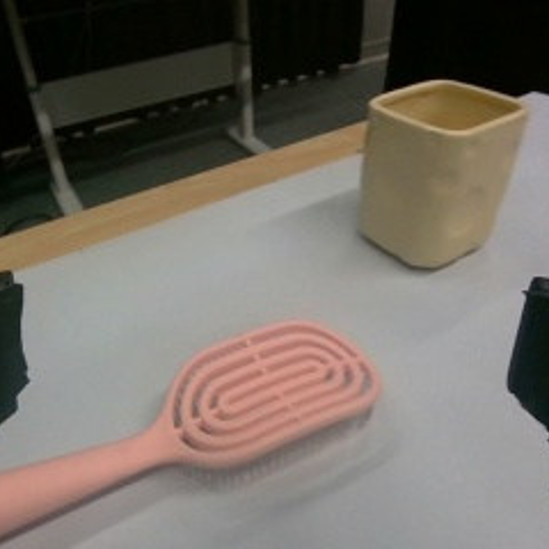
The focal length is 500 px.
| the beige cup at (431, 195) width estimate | 10.2 centimetres. |
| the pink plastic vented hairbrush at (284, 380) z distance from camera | 26.4 centimetres. |
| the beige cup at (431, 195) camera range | 32.7 centimetres. |
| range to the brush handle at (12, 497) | 22.8 centimetres. |
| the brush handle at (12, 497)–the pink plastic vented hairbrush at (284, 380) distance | 14.3 centimetres. |
